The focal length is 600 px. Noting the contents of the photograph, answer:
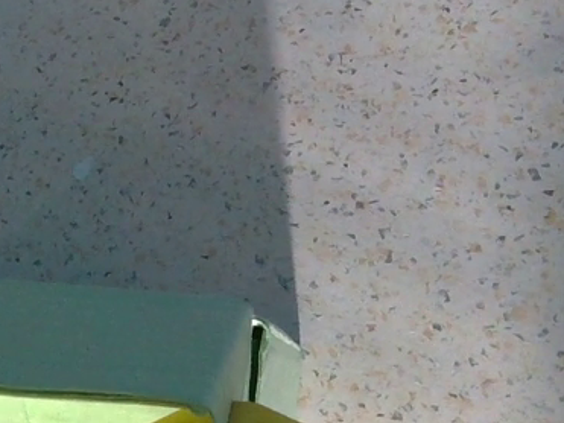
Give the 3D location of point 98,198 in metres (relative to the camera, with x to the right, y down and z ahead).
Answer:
(-0.073, -0.005, 0.229)

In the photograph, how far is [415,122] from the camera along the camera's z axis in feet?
0.728

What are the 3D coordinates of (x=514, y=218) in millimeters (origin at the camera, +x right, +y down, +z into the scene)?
(77, 2, 209)

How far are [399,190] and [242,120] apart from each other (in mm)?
64

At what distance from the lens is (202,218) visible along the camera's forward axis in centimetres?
22.2

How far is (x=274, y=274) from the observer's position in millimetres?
213

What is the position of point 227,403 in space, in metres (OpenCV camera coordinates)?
(-0.008, 0.028, 0.086)

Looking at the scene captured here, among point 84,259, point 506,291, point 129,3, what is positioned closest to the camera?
point 506,291

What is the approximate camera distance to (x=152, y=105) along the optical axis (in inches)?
9.33

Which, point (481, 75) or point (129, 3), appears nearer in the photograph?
point (481, 75)

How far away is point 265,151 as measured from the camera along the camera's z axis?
226 millimetres

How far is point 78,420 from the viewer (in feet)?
0.313

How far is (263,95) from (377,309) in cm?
9.2

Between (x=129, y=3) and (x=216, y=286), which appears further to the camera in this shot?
(x=129, y=3)

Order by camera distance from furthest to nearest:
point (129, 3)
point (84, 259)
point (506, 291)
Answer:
1. point (129, 3)
2. point (84, 259)
3. point (506, 291)

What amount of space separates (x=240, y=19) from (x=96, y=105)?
0.069 m

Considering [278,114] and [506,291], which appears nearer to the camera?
[506,291]

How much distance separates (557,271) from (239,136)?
119 millimetres

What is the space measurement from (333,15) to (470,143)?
73mm

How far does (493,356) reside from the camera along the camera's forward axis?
0.648ft

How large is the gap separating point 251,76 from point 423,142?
0.230 ft

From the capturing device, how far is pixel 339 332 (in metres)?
0.205

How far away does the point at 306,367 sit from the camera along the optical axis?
0.203m
